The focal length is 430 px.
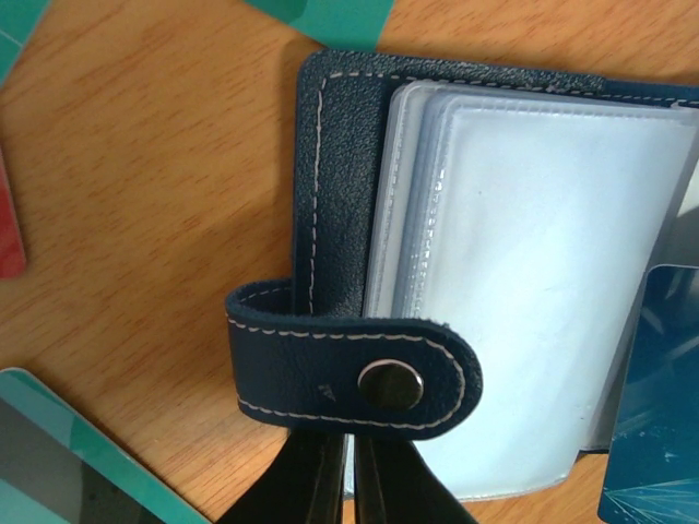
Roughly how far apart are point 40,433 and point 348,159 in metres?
0.08

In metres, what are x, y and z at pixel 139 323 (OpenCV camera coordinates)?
(-0.039, 0.012, 0.080)

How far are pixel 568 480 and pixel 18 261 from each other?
0.533 ft

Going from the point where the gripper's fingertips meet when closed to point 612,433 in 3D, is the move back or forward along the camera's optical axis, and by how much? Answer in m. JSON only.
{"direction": "forward", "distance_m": 0.020}

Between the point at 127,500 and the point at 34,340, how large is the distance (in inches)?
1.69

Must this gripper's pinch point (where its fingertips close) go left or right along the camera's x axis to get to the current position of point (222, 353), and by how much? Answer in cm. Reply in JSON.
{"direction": "left", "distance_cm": 2.6}

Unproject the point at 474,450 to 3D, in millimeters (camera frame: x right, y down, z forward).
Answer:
(30, 45, 100)

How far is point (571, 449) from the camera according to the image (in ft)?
0.36

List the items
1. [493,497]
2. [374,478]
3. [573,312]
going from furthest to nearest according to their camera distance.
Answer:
[493,497], [573,312], [374,478]

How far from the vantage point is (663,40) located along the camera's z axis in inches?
3.44

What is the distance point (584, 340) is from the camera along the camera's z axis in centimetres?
9.4

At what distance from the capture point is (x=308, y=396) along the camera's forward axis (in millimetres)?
67

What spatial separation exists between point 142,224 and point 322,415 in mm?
44

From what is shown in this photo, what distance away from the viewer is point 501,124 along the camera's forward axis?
2.74 inches

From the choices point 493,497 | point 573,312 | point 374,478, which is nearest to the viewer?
point 374,478

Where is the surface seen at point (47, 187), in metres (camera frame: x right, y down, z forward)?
(-0.047, -0.011, 0.067)

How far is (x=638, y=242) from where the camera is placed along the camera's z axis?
87 mm

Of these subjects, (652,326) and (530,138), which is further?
(652,326)

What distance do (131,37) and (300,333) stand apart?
0.05m

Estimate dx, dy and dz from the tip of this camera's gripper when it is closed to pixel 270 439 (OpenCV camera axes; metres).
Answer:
(-0.018, 0.008, 0.003)

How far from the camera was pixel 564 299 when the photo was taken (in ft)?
0.29

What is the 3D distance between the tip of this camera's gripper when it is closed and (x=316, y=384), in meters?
0.03

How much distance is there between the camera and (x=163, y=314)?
8.0cm

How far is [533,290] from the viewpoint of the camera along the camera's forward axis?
8.4 cm

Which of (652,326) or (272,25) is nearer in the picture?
(272,25)

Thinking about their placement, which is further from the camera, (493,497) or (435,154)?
(493,497)
